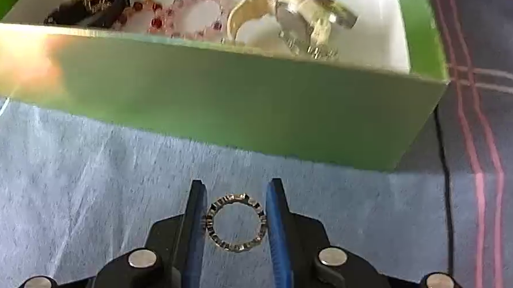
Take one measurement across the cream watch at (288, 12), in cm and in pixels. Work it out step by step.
Real size ≈ 7.6 cm
Opposite edges: (239, 2), (353, 26)
Apparent size = √((353 - 239)² + (26 - 2)²) = 116 px
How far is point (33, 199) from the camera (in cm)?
17.3
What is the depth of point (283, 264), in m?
0.08
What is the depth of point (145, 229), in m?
0.16
